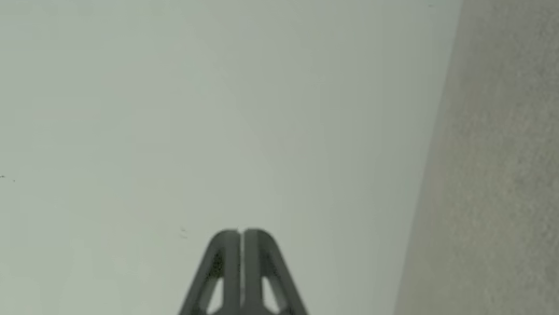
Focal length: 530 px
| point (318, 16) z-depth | 49.0 centimeters |
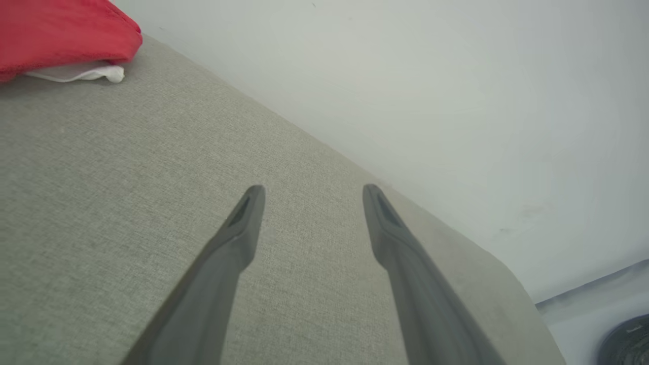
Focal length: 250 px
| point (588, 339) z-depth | 86.0 centimeters |
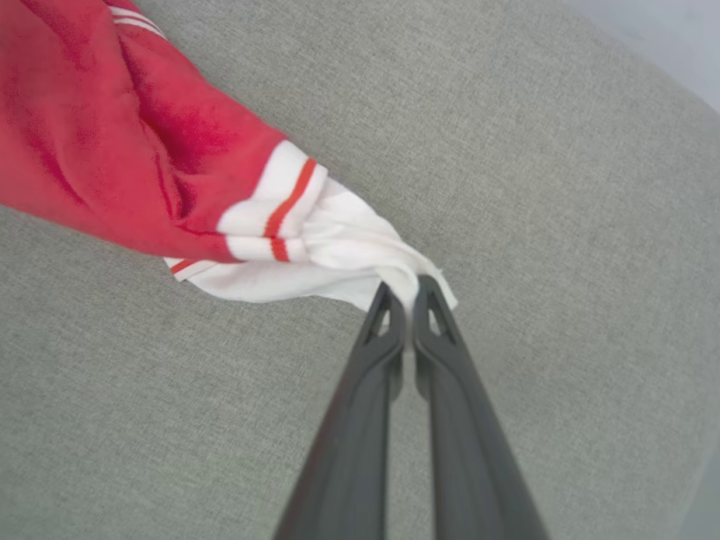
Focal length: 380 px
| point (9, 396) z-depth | 20.0 centimeters |
